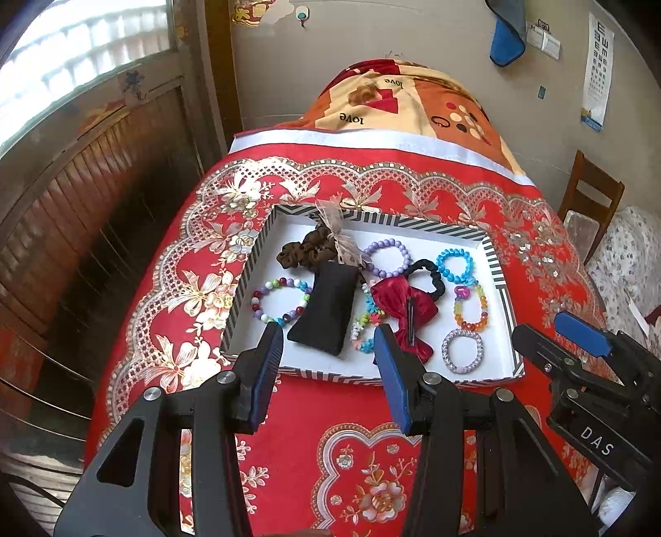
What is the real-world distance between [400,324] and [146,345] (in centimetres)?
31.3

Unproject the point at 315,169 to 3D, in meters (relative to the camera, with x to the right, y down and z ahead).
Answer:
(-0.021, -0.182, 0.436)

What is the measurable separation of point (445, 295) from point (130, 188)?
0.593 m

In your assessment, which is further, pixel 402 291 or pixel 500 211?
pixel 500 211

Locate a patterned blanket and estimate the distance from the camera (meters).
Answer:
[413, 99], 0.515 meters

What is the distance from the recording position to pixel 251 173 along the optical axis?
1.448ft

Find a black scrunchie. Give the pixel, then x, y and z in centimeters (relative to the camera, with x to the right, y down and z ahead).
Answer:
(433, 275), at (14.2, 0.6, 31.8)

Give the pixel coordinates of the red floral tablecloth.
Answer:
[372, 475]

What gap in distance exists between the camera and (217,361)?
25.4 centimetres

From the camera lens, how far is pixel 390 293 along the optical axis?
0.280 meters

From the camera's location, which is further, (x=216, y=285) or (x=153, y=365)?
(x=216, y=285)

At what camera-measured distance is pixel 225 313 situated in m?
0.291

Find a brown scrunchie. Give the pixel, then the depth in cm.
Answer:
(304, 248), 32.7 cm

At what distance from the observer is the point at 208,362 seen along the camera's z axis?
0.252 meters

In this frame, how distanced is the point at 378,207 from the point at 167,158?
1.655ft

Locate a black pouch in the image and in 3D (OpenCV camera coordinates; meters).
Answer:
(324, 308), at (-0.002, 0.038, 0.259)

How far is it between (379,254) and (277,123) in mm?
661

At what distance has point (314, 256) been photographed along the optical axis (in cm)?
32.1

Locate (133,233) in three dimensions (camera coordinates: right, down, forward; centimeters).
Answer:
(-40.1, -7.7, 41.2)

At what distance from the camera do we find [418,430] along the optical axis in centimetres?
6.3

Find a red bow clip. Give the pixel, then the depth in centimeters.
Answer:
(407,316), 26.4 centimeters

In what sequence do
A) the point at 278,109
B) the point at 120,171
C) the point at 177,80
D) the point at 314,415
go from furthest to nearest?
the point at 278,109 → the point at 177,80 → the point at 120,171 → the point at 314,415

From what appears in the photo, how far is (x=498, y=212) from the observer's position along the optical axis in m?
0.418
